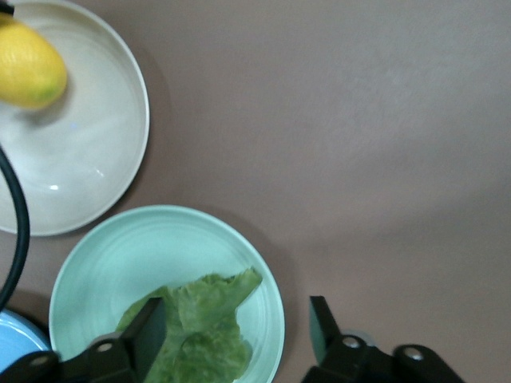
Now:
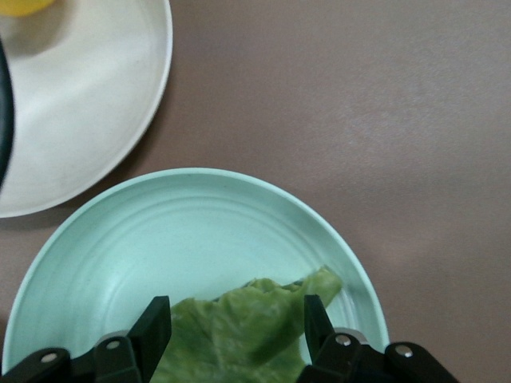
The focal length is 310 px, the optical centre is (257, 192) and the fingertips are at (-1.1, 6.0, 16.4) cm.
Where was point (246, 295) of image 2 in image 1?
[197, 286]
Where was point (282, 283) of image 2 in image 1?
[224, 276]
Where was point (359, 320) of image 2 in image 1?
[270, 301]
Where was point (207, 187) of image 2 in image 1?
[175, 216]
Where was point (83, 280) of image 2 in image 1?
[95, 273]
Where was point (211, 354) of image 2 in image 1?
[178, 320]
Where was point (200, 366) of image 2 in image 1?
[172, 327]
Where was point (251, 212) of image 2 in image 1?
[205, 232]
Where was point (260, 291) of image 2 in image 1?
[206, 284]
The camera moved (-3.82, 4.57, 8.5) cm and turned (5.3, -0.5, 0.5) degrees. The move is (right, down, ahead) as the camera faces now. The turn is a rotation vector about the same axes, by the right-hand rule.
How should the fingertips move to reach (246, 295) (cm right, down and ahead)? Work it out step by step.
Same point in image 1: (197, 286)
Lens distortion: small
Corrected for the turn = (197, 286) rotated by (-5.3, 0.5, -0.5) degrees = (199, 319)
Disparity in x = 199 - 246 = -47 px
Pixels from centre = 199 - 257 = -58 px
Depth = (focal length * move right - pixels from centre * move ahead) / disparity = (310 * (-3.82) - (-58) * 8.5) / (-47) = (-1184.2 - (-493)) / (-47) = -691.2 / (-47) = 14.7 cm
Right of the camera = (x - centre x) * depth / focal length = (246 - 257) * 14.7 / 310 = -0.5 cm
Down from the camera = (y - centre y) * depth / focal length = (295 - 192) * 14.7 / 310 = 4.9 cm
Offset = (right, down, depth) - fingertips = (-0.5, 4.9, 14.7) - (-1.1, 6.0, 16.4) = (0.6, -1.1, -1.7) cm
Between the fingers? maybe
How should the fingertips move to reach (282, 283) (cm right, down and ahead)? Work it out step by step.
Same point in image 1: (224, 276)
Lens distortion: small
Corrected for the turn = (224, 276) rotated by (-5.3, 0.5, -0.5) degrees = (227, 308)
Disparity in x = 227 - 282 = -55 px
Pixels from centre = 227 - 257 = -30 px
Depth = (focal length * move right - pixels from centre * move ahead) / disparity = (310 * (-3.82) - (-30) * 8.5) / (-55) = (-1184.2 - (-255)) / (-55) = -929.2 / (-55) = 16.9 cm
Right of the camera = (x - centre x) * depth / focal length = (282 - 257) * 16.9 / 310 = 1.4 cm
Down from the camera = (y - centre y) * depth / focal length = (283 - 192) * 16.9 / 310 = 5.0 cm
Offset = (right, down, depth) - fingertips = (1.4, 5.0, 16.9) - (-1.1, 6.0, 16.4) = (2.5, -1.0, 0.5) cm
Between the fingers? maybe
